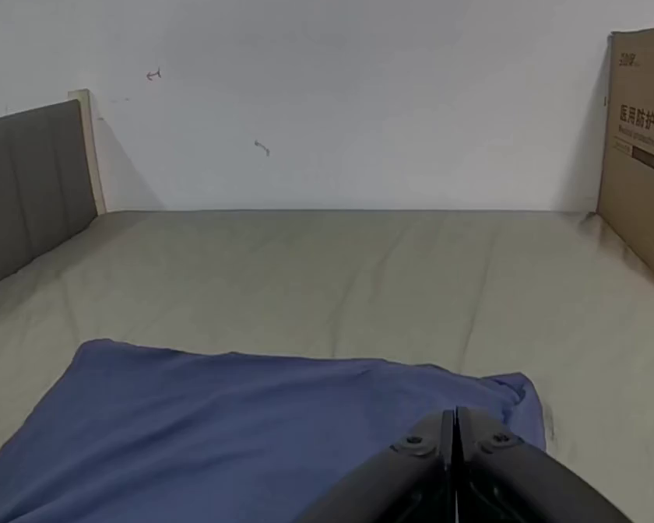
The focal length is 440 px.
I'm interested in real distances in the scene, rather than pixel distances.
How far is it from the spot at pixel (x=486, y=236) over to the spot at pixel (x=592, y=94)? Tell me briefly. 48.2 centimeters or so.
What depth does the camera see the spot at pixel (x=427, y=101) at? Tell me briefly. The camera is 103.2 centimeters from the spot at pixel (x=427, y=101).
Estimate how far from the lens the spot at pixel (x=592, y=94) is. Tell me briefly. Around 92.0 centimeters.
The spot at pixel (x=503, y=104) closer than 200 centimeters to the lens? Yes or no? yes
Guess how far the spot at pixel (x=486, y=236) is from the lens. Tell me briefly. The spot at pixel (x=486, y=236) sits about 93.2 centimeters away.
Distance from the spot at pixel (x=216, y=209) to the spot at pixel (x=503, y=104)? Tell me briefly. They're about 83.2 centimeters apart.
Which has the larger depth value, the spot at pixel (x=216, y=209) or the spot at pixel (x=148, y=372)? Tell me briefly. Probably the spot at pixel (x=216, y=209).
